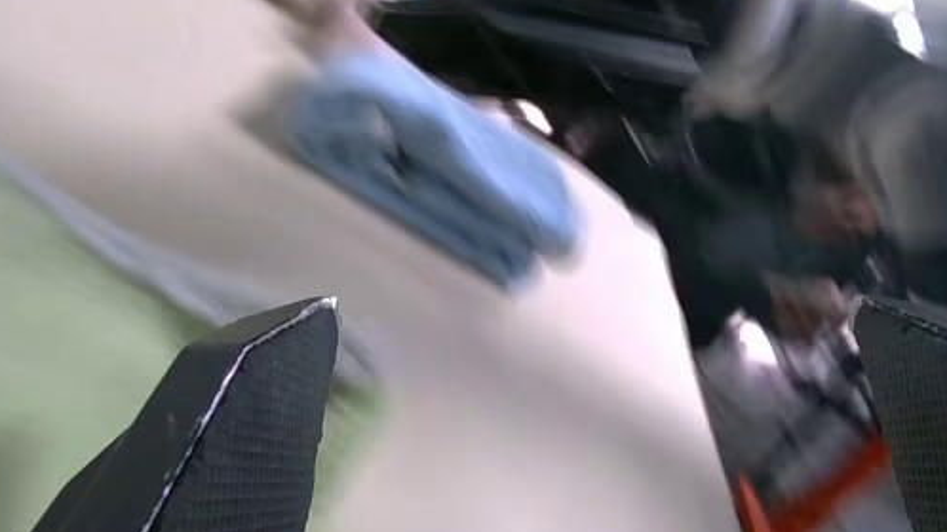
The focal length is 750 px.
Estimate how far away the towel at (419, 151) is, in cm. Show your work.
True size ~ 14.5 cm
Opposite edges: (310, 82), (571, 248)
Apparent size = sqrt((571 - 310)**2 + (248 - 82)**2) = 309 px
Depth = focal length * true size / apparent size = 750 * 14.5 / 309 = 35.2 cm
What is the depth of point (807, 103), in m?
0.244
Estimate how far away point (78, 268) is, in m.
0.192
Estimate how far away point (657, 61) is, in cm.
17.4
